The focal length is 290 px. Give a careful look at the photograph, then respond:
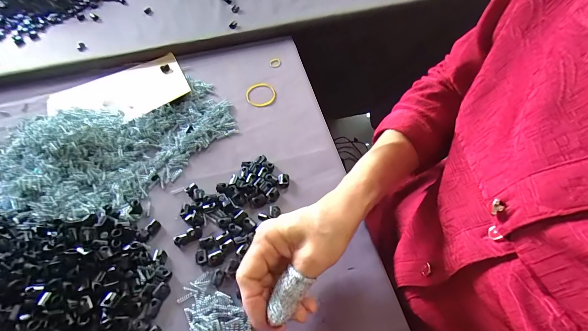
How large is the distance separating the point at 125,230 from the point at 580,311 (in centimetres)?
37.2

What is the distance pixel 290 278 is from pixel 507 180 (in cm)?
16.2

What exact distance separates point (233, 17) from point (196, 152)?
32.6 cm

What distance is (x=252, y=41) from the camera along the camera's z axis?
52.7 centimetres

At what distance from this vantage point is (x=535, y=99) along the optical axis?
182 millimetres

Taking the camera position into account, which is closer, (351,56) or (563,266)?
(563,266)

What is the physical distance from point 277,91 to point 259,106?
42mm

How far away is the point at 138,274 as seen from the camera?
0.288 m

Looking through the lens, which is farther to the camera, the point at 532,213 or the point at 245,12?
the point at 245,12

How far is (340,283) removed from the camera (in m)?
0.276

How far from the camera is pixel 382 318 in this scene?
0.852ft

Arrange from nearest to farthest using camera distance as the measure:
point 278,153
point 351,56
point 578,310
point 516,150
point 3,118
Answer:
point 578,310 → point 516,150 → point 278,153 → point 3,118 → point 351,56

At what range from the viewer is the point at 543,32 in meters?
0.197

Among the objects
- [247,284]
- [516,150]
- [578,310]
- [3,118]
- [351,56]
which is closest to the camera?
[578,310]

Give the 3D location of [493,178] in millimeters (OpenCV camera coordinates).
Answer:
(139, 9, 202)

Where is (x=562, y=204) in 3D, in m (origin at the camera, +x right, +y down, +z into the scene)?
(0.144, 0.021, 0.155)

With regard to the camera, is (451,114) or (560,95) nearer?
(560,95)

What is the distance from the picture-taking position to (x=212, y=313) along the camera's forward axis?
0.872 feet

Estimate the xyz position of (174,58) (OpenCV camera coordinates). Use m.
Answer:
(-0.207, -0.186, 0.503)

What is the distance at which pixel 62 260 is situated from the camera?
27.6 cm

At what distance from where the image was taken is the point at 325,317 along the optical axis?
10.11 inches

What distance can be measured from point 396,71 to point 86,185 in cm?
68.1

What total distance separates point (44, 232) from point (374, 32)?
24.93 inches
